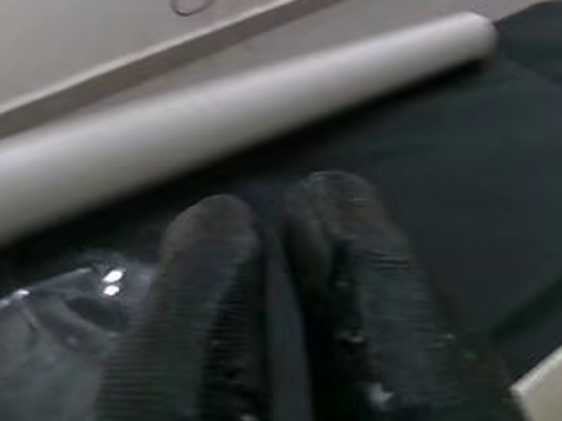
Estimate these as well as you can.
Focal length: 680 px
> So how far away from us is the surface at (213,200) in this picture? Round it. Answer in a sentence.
I'd estimate 9 cm.
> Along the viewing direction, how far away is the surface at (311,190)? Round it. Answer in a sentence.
I'd estimate 9 cm.
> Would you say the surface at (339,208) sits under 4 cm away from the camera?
nope
